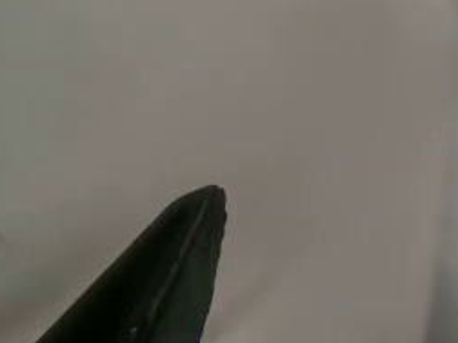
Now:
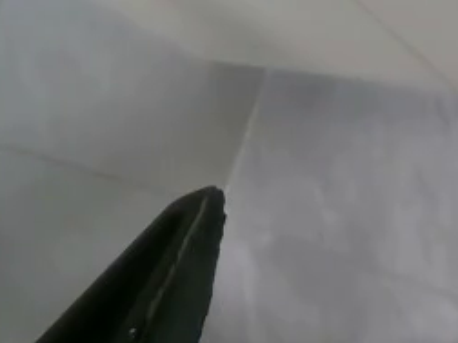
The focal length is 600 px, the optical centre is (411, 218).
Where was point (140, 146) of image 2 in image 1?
out of view
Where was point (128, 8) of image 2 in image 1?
out of view
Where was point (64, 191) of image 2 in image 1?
out of view
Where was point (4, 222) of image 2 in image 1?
out of view
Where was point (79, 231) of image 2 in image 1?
out of view
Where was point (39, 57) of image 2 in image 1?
out of view
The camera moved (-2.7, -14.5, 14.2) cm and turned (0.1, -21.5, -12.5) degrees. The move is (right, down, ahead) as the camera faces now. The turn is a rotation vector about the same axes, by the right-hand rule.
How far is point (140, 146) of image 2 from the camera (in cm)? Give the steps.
In image 1: out of view, so can't triangulate
Estimated depth ≈ 82.6 cm
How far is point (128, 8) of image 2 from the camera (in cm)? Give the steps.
In image 1: out of view, so can't triangulate
Estimated depth ≈ 70.1 cm
